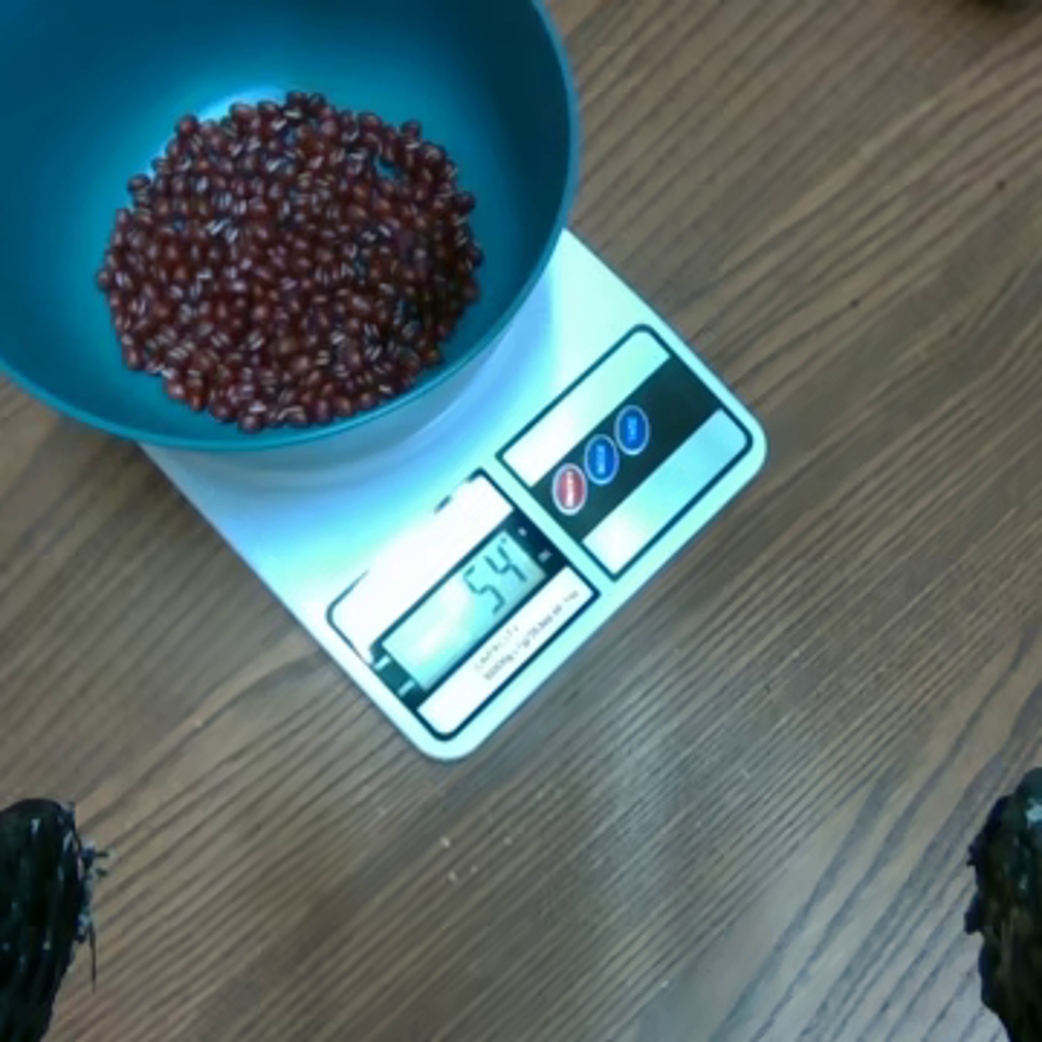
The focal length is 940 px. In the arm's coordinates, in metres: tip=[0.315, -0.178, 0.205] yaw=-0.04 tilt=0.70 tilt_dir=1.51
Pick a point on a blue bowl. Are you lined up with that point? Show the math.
Blue bowl: at (59, 88)
Going straight down, the gripper lands at: (523, 789)
Offset right in the image ~ -0.137 m
Offset up in the image ~ 0.195 m
Image right, in the arm's axes = (cos(yaw), sin(yaw)) = (cos(-0.04), sin(-0.04)) = (0.999, -0.040)
Image up, in the arm's axes = (-sin(yaw), cos(yaw)) = (0.040, 0.999)
Move = offset right * image right + offset up * image up = -0.137 * (0.999, -0.040) + 0.195 * (0.040, 0.999) = (-0.129, 0.200) m
Goal = tip + move = (0.315, -0.178) + (-0.129, 0.200) = (0.186, 0.022) m
Length of the move = sqrt((-0.129)**2 + 0.200**2) = 0.238 m
Lined up (within 0.02 m)? 0.238 >= 0.02, so no
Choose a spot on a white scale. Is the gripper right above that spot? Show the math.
White scale: at (458, 534)
Going straight down, the gripper lands at: (523, 789)
Offset right in the image ~ -0.022 m
Offset up in the image ~ 0.078 m
Image right, in the arm's axes = (cos(yaw), sin(yaw)) = (cos(-0.04), sin(-0.04)) = (0.999, -0.040)
Image up, in the arm's axes = (-sin(yaw), cos(yaw)) = (0.040, 0.999)
Move = offset right * image right + offset up * image up = -0.022 * (0.999, -0.040) + 0.078 * (0.040, 0.999) = (-0.019, 0.079) m
Goal = tip + move = (0.315, -0.178) + (-0.019, 0.079) = (0.296, -0.099) m
Length of the move = sqrt((-0.019)**2 + 0.079**2) = 0.081 m
Lined up (within 0.02 m)? 0.081 >= 0.02, so no
